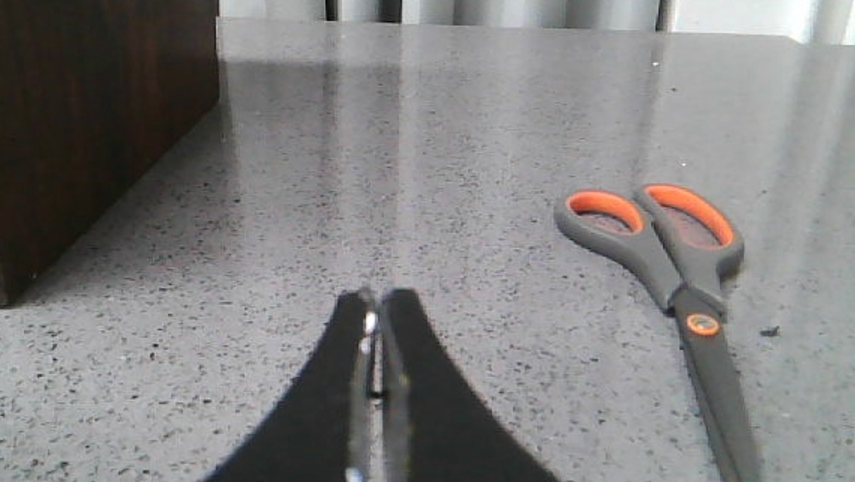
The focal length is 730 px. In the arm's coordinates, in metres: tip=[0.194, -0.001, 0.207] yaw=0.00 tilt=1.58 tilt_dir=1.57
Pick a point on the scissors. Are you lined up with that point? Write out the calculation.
Scissors: at (666, 263)
Going straight down, the gripper lands: below the picture
Error right in the picture ≈ 0.117 m
Error up in the picture ≈ 0.167 m
Picture right, in the arm's axes = (cos(yaw), sin(yaw)) = (cos(0.00), sin(0.00)) = (1.000, 0.000)
Picture up, in the arm's axes = (-sin(yaw), cos(yaw)) = (0.000, 1.000)
Move = error right · picture right + error up · picture up = 0.117 · (1.000, 0.000) + 0.167 · (0.000, 1.000) = (0.117, 0.167) m
Target = tip + move = (0.194, -0.001) + (0.117, 0.167) = (0.311, 0.166) m
Length of the move = √(0.117² + 0.167²) = 0.204 m
Lined up (within 0.02 m)? 0.204 ≥ 0.02, so no
